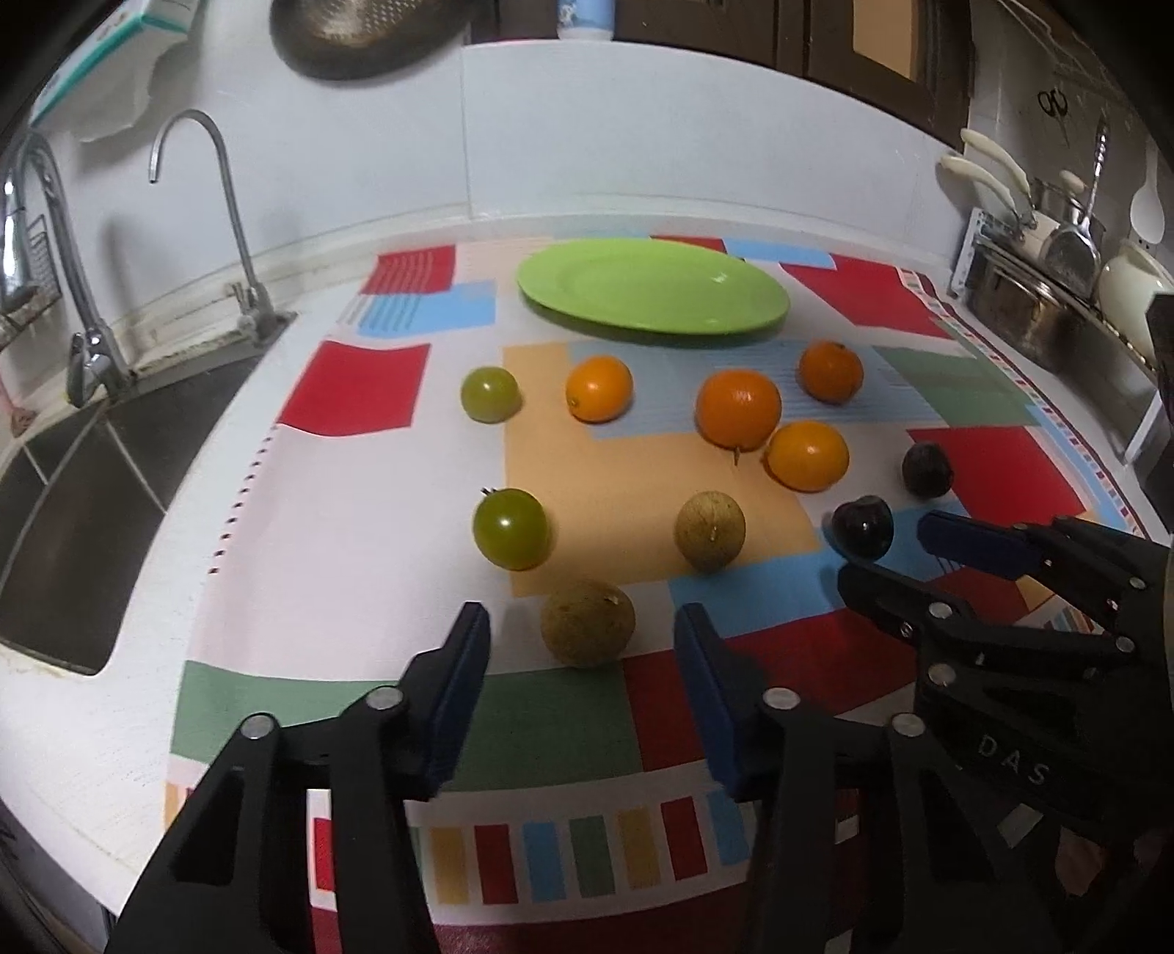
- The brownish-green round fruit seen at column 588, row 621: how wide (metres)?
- I'd say 0.028 metres.
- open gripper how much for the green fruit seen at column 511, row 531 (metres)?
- 0.026 metres or so.
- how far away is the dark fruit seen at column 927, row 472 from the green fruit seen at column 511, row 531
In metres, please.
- Straight line: 0.200 metres.
